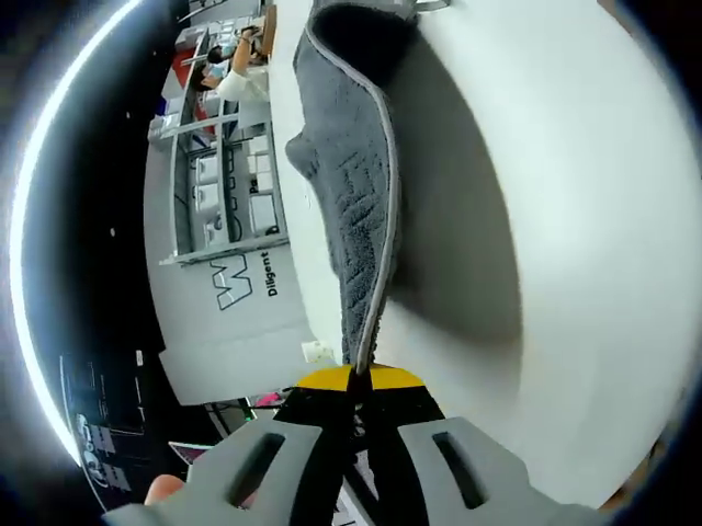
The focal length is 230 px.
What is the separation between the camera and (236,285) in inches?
98.25

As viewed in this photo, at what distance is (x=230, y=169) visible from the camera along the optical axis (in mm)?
2554

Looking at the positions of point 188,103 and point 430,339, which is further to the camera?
point 188,103

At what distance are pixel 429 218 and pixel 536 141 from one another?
0.10 metres

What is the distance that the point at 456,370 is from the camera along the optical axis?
0.16 metres

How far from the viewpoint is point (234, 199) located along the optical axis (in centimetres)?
255.1

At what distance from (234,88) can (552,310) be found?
194.0 cm

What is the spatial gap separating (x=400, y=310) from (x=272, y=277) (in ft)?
8.64

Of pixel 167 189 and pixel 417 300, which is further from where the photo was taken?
pixel 167 189

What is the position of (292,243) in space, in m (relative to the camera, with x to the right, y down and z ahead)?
(-0.287, -0.084, 1.036)

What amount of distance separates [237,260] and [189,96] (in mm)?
2447

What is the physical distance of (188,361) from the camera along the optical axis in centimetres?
205.9

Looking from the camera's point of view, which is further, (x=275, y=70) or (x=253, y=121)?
(x=253, y=121)

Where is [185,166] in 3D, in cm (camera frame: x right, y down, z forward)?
(-218.3, -124.2, 221.6)

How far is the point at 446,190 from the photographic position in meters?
0.14

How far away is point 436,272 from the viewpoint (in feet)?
0.55

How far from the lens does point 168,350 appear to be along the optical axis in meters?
2.00

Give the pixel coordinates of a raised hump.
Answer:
(351, 186)
